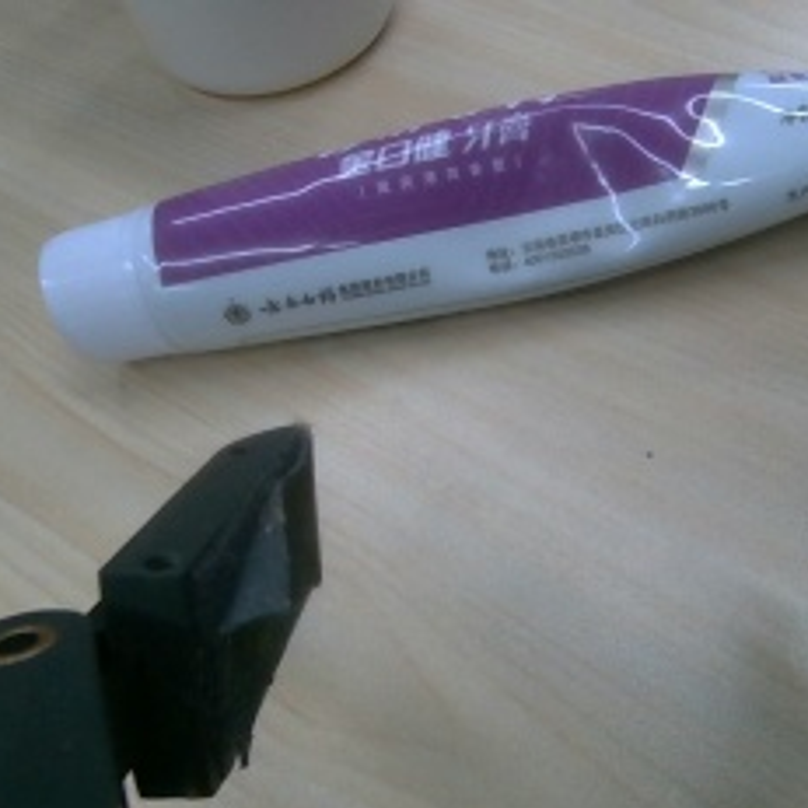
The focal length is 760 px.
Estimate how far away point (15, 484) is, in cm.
15.0
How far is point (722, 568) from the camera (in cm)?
12.6
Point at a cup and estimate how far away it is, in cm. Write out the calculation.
Pixel: (246, 47)
Endpoints: (148, 47), (365, 47)
Apparent size = 365 - 148 = 217 px
True size: about 5.6 cm
Depth = focal length * true size / apparent size = 760 * 5.6 / 217 = 19.6 cm
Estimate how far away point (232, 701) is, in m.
0.07
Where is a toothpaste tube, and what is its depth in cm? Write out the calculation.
Pixel: (522, 201)
Endpoints: (569, 94), (612, 274)
Apparent size = sqrt((612 - 569)^2 + (274 - 94)^2) = 185 px
True size: about 3.4 cm
Depth = focal length * true size / apparent size = 760 * 3.4 / 185 = 14.0 cm
